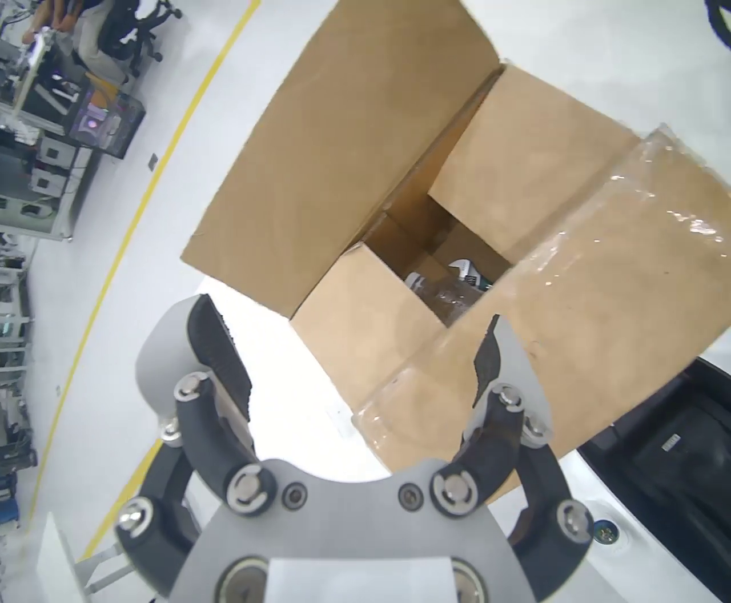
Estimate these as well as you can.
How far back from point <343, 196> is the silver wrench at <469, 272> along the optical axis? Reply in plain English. The gap is 0.112 meters.
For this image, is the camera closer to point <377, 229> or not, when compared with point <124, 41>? yes
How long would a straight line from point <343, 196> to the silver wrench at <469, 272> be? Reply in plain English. About 0.205 meters apart.
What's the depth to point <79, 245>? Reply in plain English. About 2.554 meters from the camera.
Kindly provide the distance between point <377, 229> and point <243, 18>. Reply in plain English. About 2.223 meters.
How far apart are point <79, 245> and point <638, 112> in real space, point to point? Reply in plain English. Roughly 3.844 meters.
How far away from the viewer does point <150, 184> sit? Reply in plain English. It's roughly 1.932 meters from the lens.
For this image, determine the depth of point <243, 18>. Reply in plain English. Point <243, 18> sits about 1.541 meters away.
